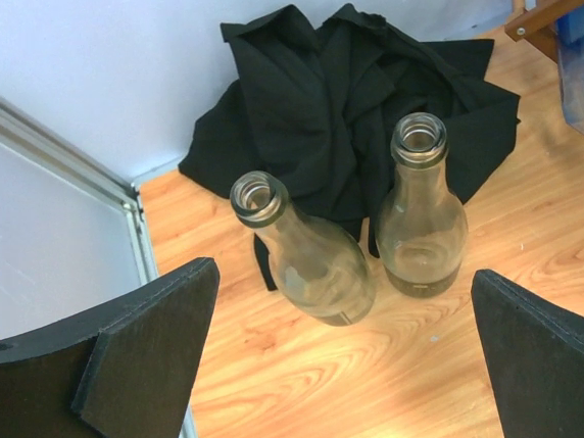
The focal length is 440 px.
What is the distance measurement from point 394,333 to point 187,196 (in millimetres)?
332

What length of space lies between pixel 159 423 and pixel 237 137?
1.522 feet

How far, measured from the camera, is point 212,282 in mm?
153

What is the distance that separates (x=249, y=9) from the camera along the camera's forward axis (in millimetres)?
479

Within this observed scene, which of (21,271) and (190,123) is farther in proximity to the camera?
(190,123)

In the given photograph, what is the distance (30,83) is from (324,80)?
30.0 centimetres

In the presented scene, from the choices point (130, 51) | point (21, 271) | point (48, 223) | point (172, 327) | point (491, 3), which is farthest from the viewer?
point (491, 3)

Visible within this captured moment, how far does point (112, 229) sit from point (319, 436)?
0.383m

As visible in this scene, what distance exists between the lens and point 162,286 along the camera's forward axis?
11.9 centimetres

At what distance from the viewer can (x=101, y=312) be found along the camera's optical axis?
102 mm

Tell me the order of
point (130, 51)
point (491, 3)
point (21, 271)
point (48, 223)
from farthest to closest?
point (491, 3)
point (48, 223)
point (130, 51)
point (21, 271)

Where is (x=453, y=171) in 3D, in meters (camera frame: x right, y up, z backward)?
(0.177, 0.052, -0.464)

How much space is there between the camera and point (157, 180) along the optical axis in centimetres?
64.7

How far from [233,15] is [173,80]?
107 mm

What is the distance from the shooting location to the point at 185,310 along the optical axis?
127mm

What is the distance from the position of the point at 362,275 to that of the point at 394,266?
0.126 feet

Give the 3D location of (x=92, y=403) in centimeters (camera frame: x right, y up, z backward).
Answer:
(-3.6, -3.3, -8.4)

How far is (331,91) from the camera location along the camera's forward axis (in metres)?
0.482

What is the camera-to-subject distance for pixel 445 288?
453mm

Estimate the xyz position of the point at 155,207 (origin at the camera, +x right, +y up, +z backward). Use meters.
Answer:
(-0.185, 0.016, -0.631)

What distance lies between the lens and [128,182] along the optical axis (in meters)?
0.667

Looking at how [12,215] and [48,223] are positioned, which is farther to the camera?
[48,223]

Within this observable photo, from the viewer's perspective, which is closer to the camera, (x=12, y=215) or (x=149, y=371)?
(x=149, y=371)
